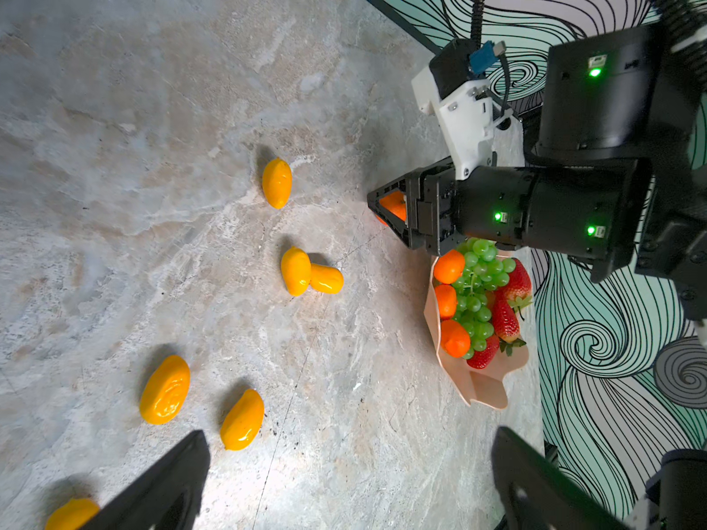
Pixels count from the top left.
TCP lateral offset to the fruit bowl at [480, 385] - Right: 16.8 centimeters
TCP lateral offset to the red strawberry at [480, 359] - Right: 16.8 centimeters
the red strawberry at [480, 359] distance along gripper axis - 23.5 centimeters
